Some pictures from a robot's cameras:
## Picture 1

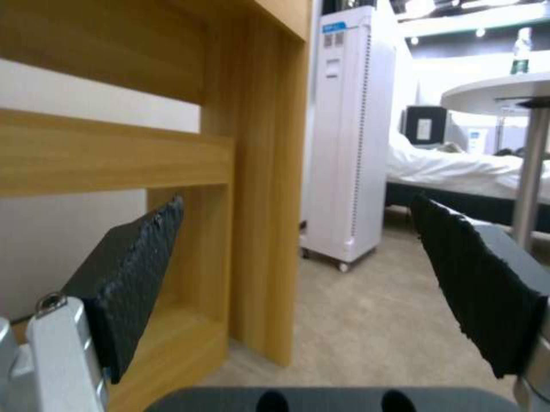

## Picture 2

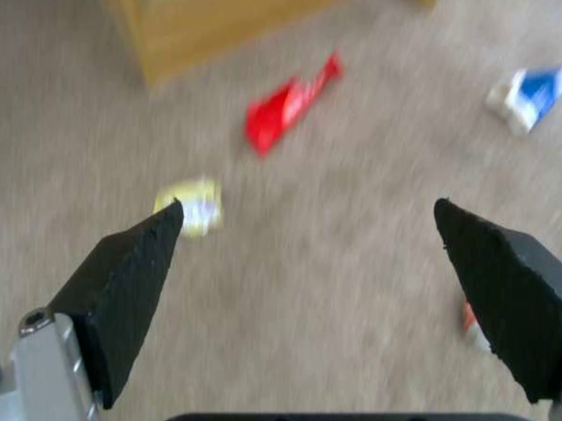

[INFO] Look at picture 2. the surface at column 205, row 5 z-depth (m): 0.590
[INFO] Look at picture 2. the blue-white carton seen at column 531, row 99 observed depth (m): 0.561
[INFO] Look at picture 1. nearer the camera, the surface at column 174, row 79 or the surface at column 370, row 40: surface at column 174, row 79
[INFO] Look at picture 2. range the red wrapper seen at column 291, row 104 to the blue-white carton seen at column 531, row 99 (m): 0.449
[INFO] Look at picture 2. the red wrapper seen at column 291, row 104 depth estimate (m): 0.548
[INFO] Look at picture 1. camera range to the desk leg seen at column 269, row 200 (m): 0.770
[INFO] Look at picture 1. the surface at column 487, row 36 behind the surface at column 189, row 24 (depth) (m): 3.986
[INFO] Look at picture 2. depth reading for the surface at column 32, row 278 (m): 0.422
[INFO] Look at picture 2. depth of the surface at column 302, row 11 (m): 0.724
